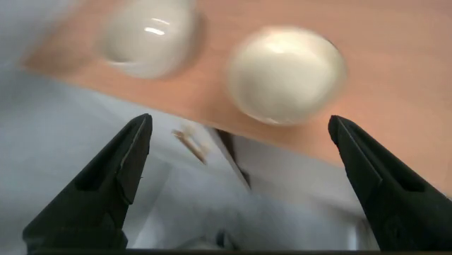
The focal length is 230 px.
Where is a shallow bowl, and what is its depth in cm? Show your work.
Location: (287, 74)
Edge pixels: (244, 113), (320, 37)
Apparent size = √((320 − 244)² + (113 − 37)²) = 107 px
Physical size ≈ 13.8 cm
Distance from the camera = focal length × physical size ÷ apparent size = 230 × 13.8 ÷ 107 = 29.7 cm
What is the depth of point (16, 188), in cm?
57.5
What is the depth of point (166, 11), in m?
0.381
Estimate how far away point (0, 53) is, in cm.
47.1
